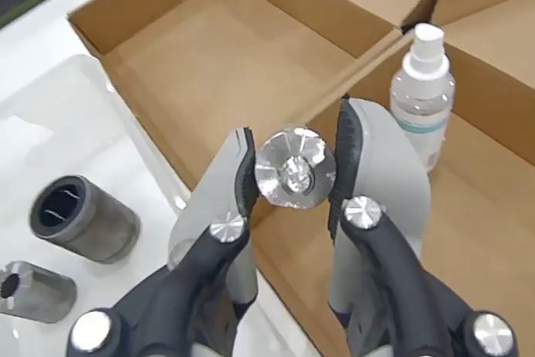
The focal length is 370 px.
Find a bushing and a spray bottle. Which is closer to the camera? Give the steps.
Bushing: at (32, 290), depth ≈ 26.5 cm
Spray bottle: at (422, 101), depth ≈ 22.4 cm
Compare the depths: 22.4 < 26.5
Answer: spray bottle
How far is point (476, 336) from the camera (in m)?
0.069
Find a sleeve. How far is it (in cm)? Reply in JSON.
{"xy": [85, 217], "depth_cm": 26.7}
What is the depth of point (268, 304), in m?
0.276
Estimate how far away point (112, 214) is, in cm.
29.2
